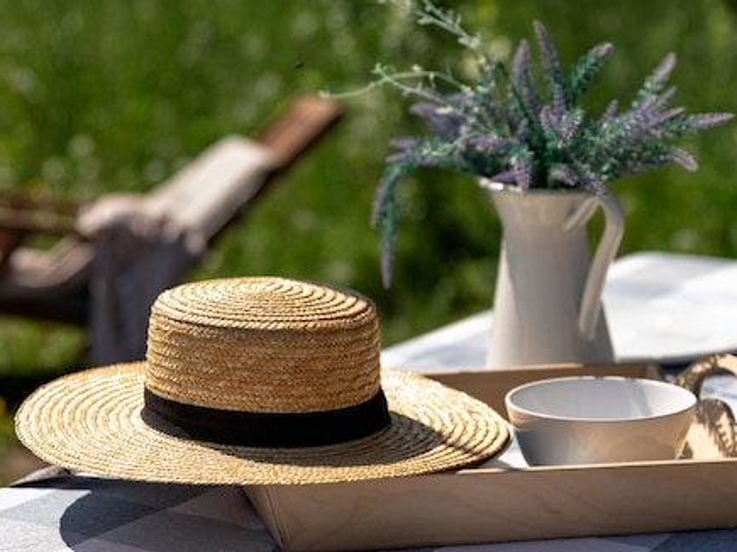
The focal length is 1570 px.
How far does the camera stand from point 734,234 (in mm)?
5696

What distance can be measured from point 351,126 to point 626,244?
1359mm

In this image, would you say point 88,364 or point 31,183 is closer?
point 88,364

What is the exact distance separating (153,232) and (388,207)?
307cm

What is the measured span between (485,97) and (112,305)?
3100 millimetres

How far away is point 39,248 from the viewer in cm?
674

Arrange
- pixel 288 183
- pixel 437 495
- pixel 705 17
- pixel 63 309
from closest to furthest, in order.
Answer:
pixel 437 495, pixel 63 309, pixel 288 183, pixel 705 17

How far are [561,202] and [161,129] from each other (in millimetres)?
5568

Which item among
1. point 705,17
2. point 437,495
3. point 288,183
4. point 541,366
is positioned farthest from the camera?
point 705,17

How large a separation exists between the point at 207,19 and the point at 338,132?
1.88 metres

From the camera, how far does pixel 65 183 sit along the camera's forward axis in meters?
7.16

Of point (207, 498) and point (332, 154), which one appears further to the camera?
point (332, 154)

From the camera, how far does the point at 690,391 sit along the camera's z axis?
79.6 inches

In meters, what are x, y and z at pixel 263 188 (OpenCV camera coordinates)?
(-0.36, -0.30, 5.43)

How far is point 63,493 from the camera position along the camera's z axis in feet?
6.06

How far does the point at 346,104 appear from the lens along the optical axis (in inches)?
252

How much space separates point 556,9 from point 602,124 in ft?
21.2

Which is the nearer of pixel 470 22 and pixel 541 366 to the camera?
pixel 541 366

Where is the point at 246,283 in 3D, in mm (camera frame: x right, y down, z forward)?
(-141, 9, 1812)

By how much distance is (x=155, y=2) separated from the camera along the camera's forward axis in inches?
368

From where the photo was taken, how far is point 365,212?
21.4 ft

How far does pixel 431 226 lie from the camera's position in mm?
6206

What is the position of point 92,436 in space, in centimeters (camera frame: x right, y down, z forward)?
(-31, 18, 175)
